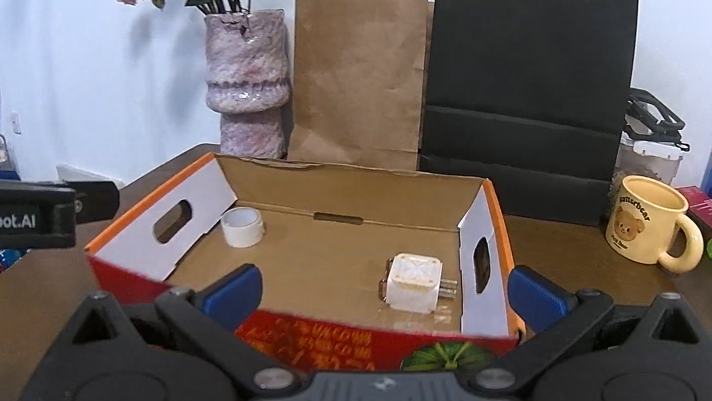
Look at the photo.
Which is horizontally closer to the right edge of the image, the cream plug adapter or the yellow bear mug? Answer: the yellow bear mug
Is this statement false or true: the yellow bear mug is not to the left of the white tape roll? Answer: true
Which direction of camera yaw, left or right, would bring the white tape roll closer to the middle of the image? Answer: left
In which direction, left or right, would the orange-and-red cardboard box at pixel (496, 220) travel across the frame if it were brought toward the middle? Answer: left
